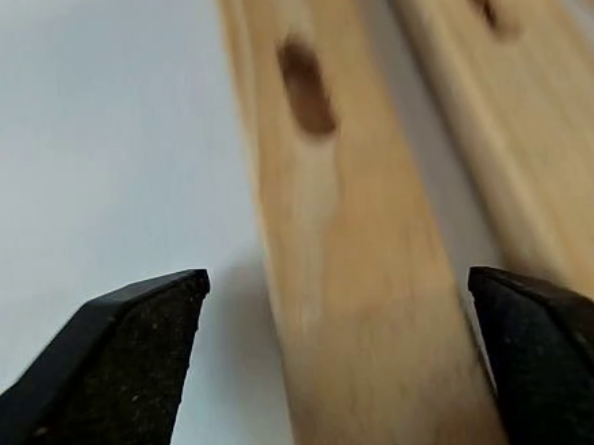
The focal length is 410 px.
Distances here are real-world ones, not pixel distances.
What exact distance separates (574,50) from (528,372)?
0.083 m

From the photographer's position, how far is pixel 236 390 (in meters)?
0.087

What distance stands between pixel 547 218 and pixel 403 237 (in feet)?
0.101

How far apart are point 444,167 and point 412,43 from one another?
4.1 centimetres

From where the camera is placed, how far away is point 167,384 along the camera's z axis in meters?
0.079

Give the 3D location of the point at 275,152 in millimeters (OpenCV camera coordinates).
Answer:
(-5, -16, 97)

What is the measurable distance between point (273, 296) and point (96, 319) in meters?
0.031

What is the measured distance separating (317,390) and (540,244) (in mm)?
56

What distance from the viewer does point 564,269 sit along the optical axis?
8.0 cm

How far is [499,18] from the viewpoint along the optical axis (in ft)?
0.361

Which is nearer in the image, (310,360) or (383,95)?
(310,360)

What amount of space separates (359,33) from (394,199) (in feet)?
0.157

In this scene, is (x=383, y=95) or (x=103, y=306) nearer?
(x=103, y=306)

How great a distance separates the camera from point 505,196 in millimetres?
91

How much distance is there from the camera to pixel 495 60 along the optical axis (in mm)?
103

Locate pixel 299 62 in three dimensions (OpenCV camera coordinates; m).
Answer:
(0.001, -0.041, 0.109)

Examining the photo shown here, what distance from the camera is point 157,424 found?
7.5 centimetres

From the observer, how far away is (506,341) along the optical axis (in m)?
0.077

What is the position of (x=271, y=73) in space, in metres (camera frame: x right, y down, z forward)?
(-0.006, -0.036, 0.105)

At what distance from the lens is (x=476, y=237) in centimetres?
10.5

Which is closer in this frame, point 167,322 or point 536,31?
point 167,322
